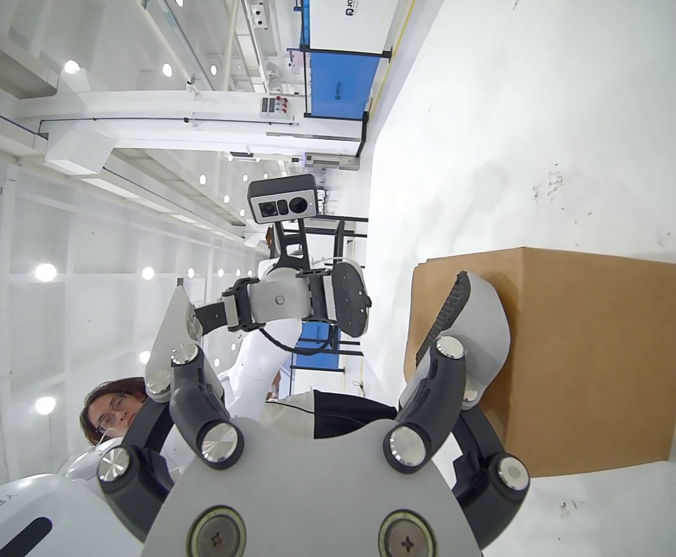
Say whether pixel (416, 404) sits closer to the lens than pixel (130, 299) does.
yes

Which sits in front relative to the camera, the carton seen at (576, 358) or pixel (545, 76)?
the carton seen at (576, 358)

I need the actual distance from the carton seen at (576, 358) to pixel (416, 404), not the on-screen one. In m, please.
approximately 0.06m

